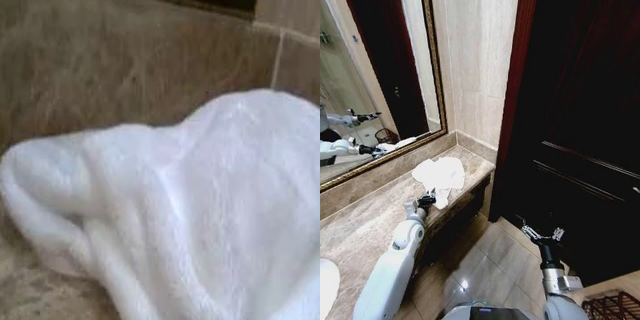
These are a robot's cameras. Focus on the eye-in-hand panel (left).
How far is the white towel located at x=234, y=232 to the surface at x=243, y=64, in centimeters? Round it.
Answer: The distance is about 38 cm.
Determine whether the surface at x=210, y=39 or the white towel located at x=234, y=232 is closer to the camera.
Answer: I'd say the white towel located at x=234, y=232.
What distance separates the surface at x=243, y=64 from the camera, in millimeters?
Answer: Maybe 561 mm.
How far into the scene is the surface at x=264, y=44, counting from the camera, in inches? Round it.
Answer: It's roughly 23 in from the lens.
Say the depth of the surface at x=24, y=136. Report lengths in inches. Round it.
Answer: It's roughly 15 in from the lens.
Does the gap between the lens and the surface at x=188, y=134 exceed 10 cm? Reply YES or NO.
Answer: YES
